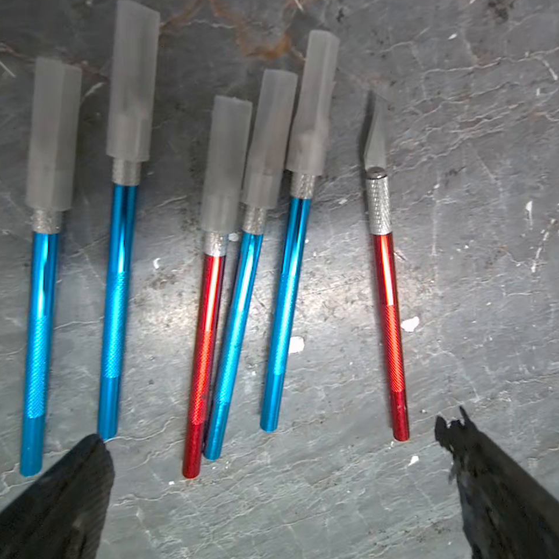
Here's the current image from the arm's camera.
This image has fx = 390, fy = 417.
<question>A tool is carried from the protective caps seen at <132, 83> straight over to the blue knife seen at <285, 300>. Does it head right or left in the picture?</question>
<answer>Right.</answer>
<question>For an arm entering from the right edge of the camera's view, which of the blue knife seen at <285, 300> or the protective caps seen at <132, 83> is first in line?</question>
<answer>The blue knife.</answer>
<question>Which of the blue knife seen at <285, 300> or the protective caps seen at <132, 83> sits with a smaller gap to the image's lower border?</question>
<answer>The blue knife.</answer>
